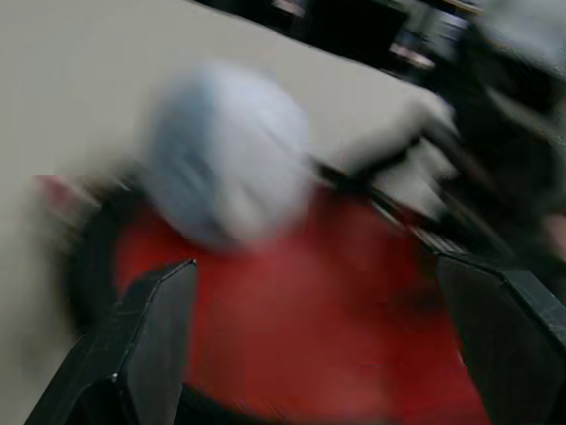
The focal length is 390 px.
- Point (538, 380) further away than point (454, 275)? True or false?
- False.
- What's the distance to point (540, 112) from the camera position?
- About 6.4 inches.
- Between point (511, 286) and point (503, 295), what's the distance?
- About 0.1 inches.
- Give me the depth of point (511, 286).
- About 2.9 inches.
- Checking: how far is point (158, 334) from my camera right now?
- About 2.8 inches.
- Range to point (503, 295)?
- About 3.0 inches.
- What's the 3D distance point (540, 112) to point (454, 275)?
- About 4.2 inches.
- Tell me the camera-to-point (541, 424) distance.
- About 2.6 inches.
